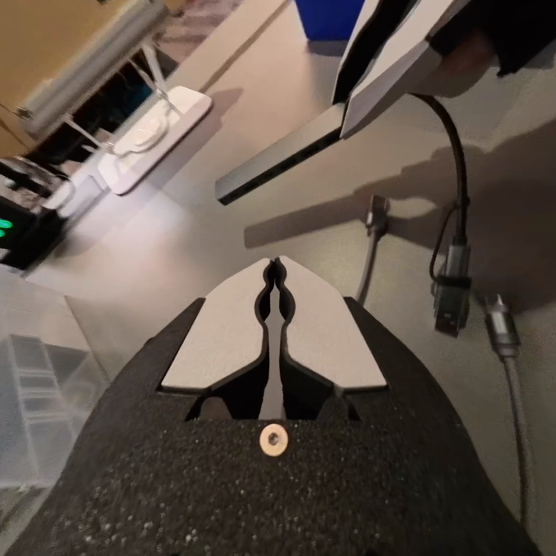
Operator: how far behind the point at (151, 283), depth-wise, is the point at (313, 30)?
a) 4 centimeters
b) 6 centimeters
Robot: b)
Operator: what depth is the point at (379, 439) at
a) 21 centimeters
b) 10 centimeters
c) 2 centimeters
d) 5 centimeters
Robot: d)
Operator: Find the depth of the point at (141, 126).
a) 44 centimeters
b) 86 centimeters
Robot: a)
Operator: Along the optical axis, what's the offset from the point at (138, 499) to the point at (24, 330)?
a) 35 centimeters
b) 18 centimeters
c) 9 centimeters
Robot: b)
